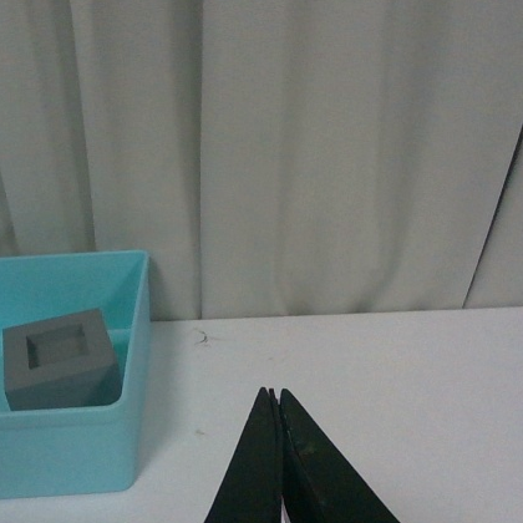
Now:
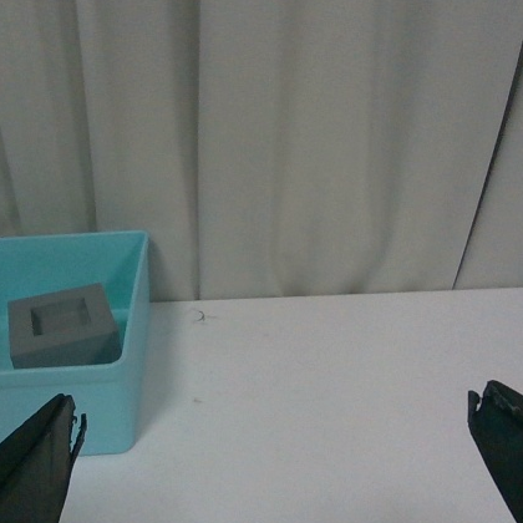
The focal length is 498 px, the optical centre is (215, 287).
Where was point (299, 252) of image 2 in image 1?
[305, 270]
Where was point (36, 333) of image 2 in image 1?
[32, 364]
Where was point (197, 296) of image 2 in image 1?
[199, 316]
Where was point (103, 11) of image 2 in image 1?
[102, 24]
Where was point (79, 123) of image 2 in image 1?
[76, 140]
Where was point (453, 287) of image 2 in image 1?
[464, 305]
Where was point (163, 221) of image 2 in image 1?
[164, 239]
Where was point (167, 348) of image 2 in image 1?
[168, 372]
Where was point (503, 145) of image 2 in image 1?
[520, 162]
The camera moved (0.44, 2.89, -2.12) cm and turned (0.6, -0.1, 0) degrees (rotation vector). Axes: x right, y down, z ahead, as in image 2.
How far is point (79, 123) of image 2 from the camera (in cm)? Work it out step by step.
Same point in image 1: (76, 140)
Lens distortion: small
Corrected for the turn = (76, 140) rotated by (-0.6, 0.1, 0) degrees = (77, 146)
Shift in y = 146 - 123 = 23 px
Pixels from centre = 146 - 287 = -141 px
Depth = (focal length * move down - pixels from centre * move ahead) / shift = (498 * 2.89 - (-141) * (-2.12)) / 23 = (1439.22 - 298.92) / 23 = 1140.3 / 23 = 49.6 cm
